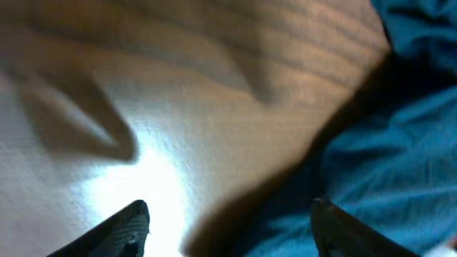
From the tips of the fingers, how far forward along the approach axis is the navy fabric located at (x=383, y=170) in centimetres? Roughly is fine. Reply in plain English.
Answer:
Approximately 7 cm.
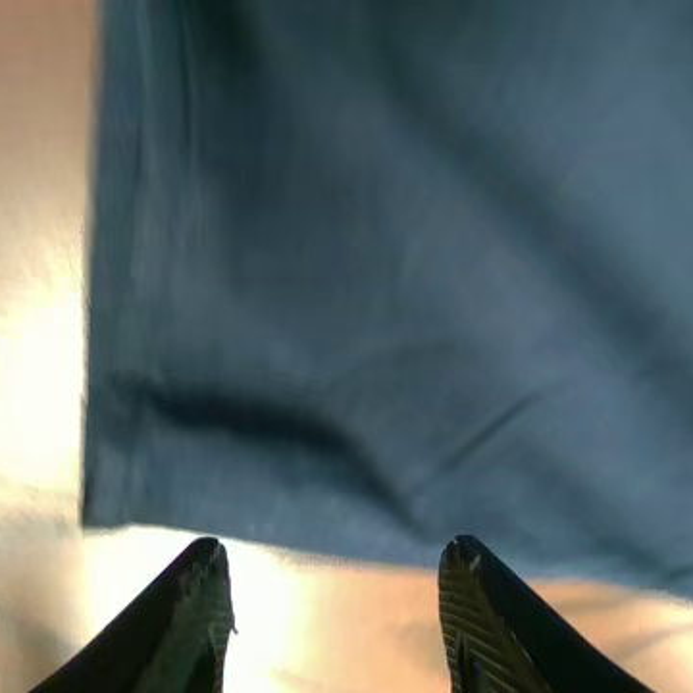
From the tips of the fingers, how far forward along the approach axis is the navy fabric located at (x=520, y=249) in centimetres? Roughly is fine. Reply in plain English.
Answer:
Approximately 13 cm.
